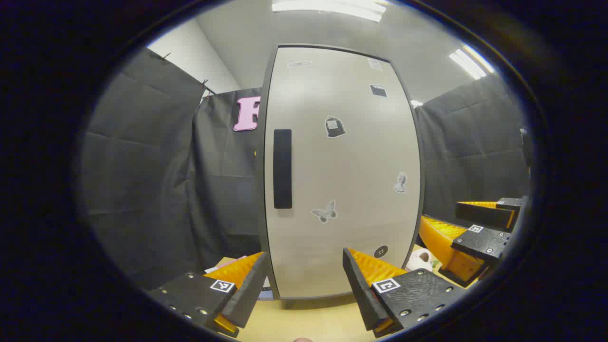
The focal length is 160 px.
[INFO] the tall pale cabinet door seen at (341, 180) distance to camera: 0.29 m
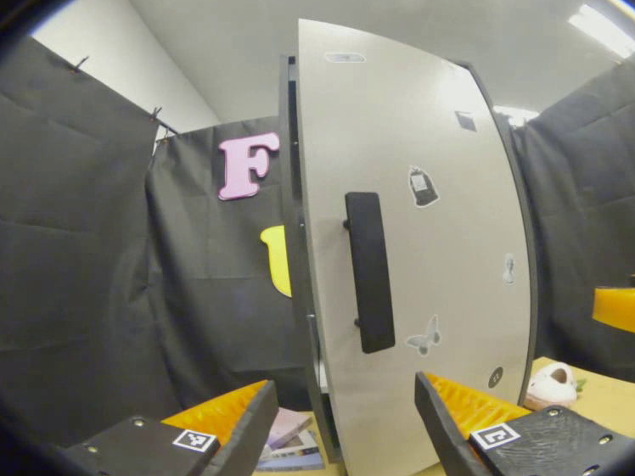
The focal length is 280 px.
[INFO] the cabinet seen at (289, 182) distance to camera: 0.38 m
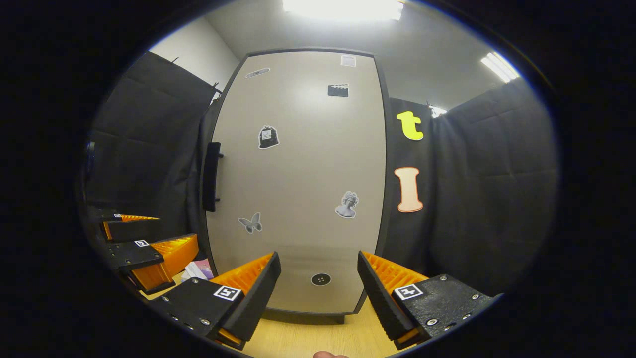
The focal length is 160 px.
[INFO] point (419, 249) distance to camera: 0.64 m
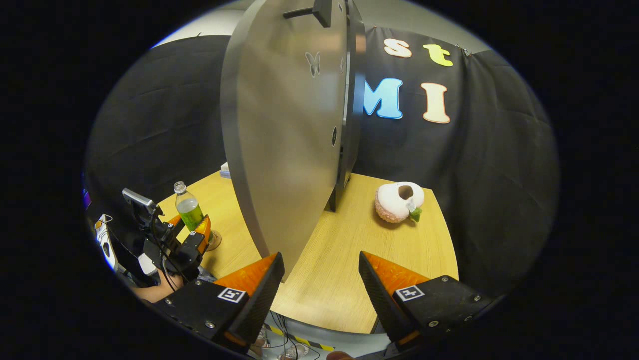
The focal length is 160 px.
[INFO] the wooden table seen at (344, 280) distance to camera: 0.30 m
